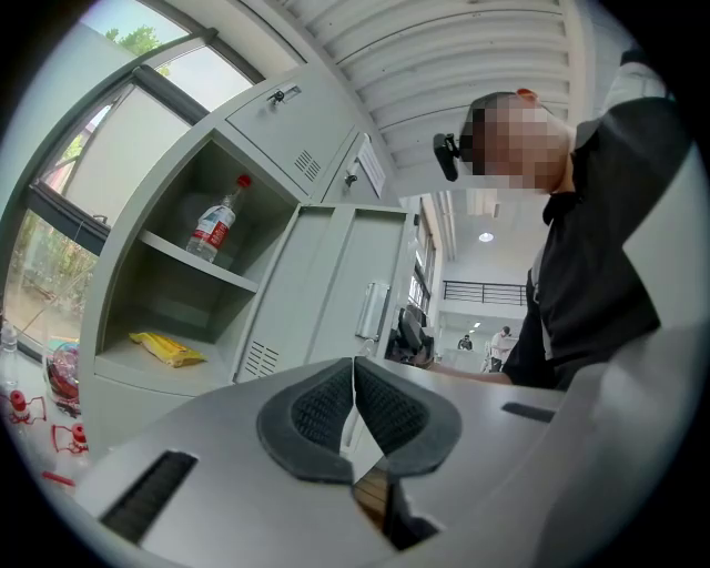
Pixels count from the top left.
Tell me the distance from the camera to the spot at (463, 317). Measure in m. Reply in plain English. 4.940 metres, roughly.
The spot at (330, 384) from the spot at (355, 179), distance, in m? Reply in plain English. It's about 0.521 metres.
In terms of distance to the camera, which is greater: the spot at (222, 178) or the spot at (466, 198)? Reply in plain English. The spot at (466, 198) is the more distant one.
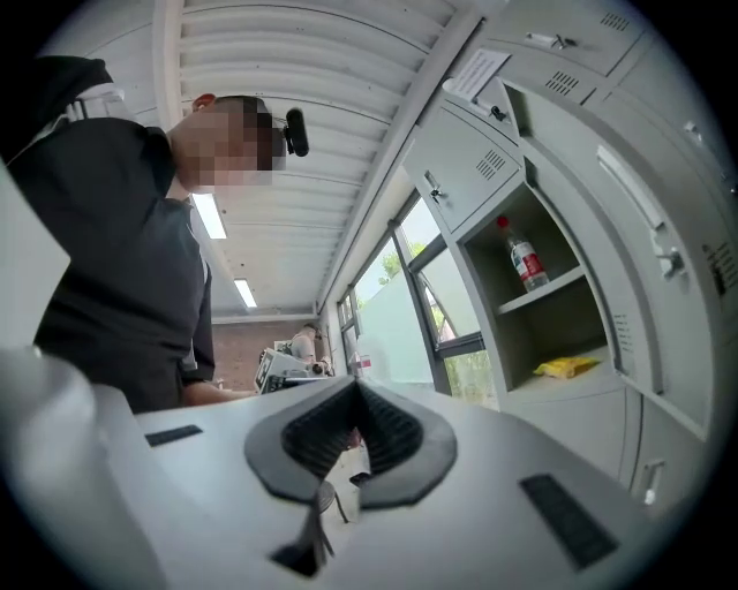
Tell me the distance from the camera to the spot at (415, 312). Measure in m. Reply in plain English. 1.766 metres, roughly.
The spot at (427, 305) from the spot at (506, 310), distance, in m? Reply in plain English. It's about 1.260 metres.
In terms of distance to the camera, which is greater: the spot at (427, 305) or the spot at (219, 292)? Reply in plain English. The spot at (219, 292) is the more distant one.
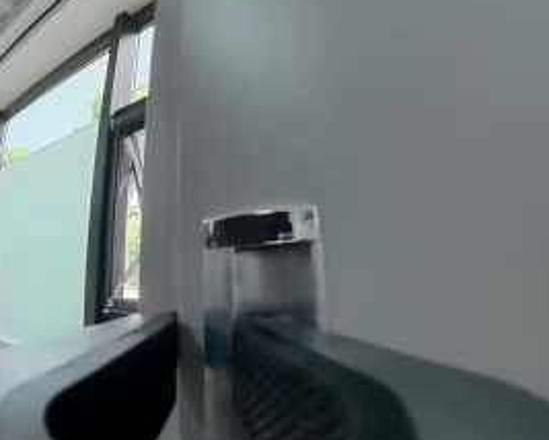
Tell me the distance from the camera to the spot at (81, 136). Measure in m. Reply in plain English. 1.404 metres, roughly.
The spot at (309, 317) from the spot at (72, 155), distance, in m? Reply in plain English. It's about 1.717 metres.
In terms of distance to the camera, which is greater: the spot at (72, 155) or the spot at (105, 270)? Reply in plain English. The spot at (72, 155) is the more distant one.
